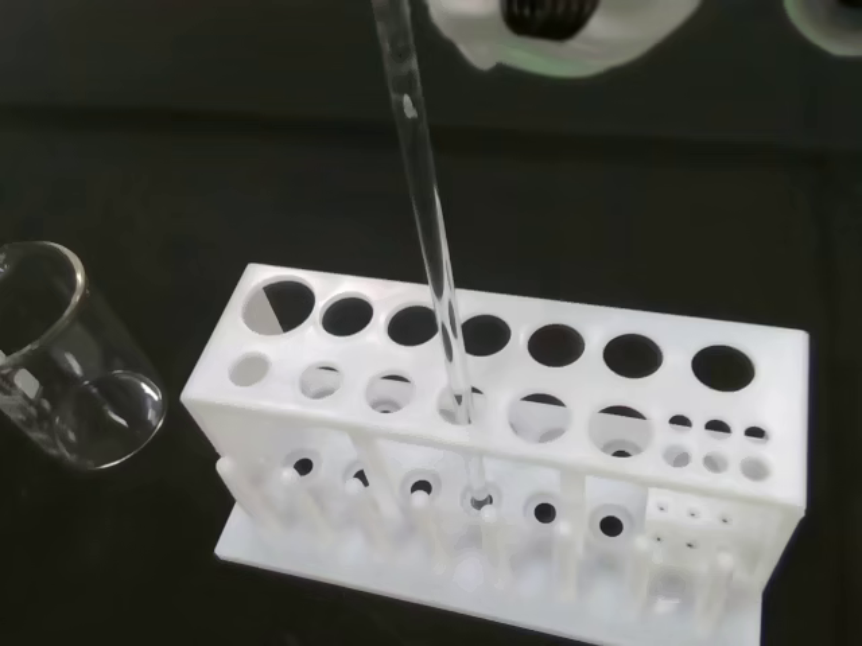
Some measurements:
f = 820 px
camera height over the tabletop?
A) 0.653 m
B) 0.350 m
B
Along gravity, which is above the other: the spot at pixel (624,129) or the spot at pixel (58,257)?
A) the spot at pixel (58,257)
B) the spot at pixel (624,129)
A
